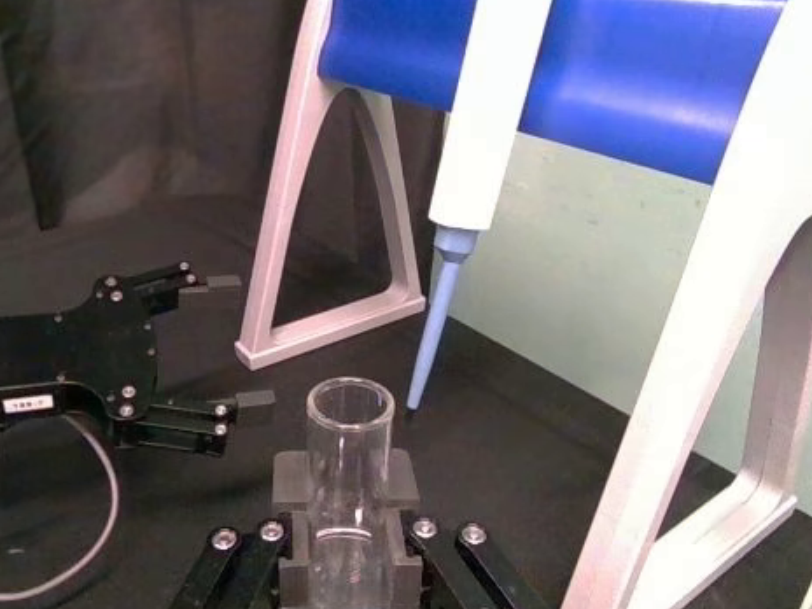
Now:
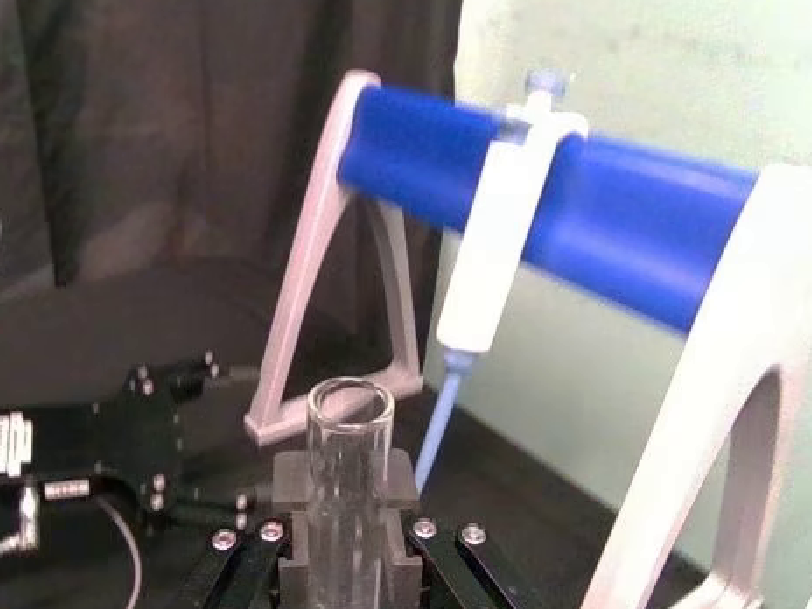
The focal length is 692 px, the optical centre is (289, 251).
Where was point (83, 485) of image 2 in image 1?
[45, 400]
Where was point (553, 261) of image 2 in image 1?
[556, 128]
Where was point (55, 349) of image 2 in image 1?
[37, 288]
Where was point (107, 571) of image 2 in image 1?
[86, 501]
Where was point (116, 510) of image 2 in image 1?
[86, 428]
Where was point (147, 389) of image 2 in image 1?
[115, 297]
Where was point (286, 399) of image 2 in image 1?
[277, 324]
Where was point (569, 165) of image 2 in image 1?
[571, 10]
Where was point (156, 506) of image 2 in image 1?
[126, 414]
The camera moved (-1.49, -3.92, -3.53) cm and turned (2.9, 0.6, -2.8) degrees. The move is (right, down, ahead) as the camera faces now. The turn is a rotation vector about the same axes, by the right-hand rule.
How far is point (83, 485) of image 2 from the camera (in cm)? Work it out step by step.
Match in image 1: (45, 400)
Lens distortion: small
With the camera's turn undone = (45, 400) rotated by (-2.9, -0.6, 2.8) degrees = (26, 425)
Shift in y = 425 - 485 = -60 px
Pixels from centre = 425 - 251 = 174 px
Depth = (focal length * move down - pixels from centre * move ahead) / shift = (692 * (-3.92) - 174 * (-3.53)) / (-60) = (-2712.64 - (-614.22)) / (-60) = -2098.42 / (-60) = 35.0 cm
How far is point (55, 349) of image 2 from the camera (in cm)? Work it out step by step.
Match in image 1: (37, 288)
Lens distortion: small
With the camera's turn undone = (37, 288) rotated by (-2.9, -0.6, 2.8) degrees = (25, 311)
Shift in y = 311 - 349 = -38 px
Pixels from centre = 311 - 251 = 60 px
Depth = (focal length * move down - pixels from centre * move ahead) / shift = (692 * (-3.92) - 60 * (-3.53)) / (-38) = (-2712.64 - (-211.8)) / (-38) = -2500.84 / (-38) = 65.8 cm
